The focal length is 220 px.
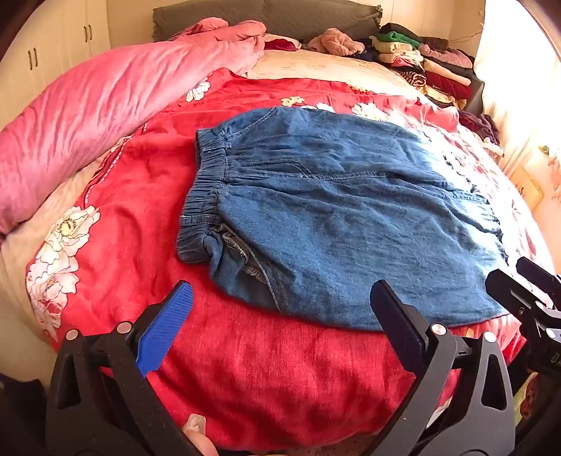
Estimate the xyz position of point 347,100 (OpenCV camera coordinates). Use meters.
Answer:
(0.148, -0.272, 0.403)

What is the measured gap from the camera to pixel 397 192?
230 mm

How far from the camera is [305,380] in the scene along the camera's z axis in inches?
5.11

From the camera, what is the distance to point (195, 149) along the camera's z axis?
286mm

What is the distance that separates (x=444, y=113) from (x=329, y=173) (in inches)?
20.72

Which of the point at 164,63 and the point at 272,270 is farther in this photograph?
the point at 164,63

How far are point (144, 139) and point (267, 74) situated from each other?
586mm

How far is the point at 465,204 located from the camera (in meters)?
0.245

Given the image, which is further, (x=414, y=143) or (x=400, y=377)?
(x=414, y=143)

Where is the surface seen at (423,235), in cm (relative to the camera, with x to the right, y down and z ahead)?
(15.8, 1.2, 20.0)

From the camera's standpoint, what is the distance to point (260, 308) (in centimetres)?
16.4

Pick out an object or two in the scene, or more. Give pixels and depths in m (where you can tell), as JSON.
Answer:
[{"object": "pink quilt", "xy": [105, 116]}, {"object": "red floral blanket", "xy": [245, 368], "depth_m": 0.133}]

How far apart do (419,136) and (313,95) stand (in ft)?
0.816

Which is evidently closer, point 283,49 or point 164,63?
point 164,63

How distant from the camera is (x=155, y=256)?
18.4cm

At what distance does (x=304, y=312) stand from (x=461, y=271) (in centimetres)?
19.0

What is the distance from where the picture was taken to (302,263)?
163mm

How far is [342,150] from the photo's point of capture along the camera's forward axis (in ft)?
0.909
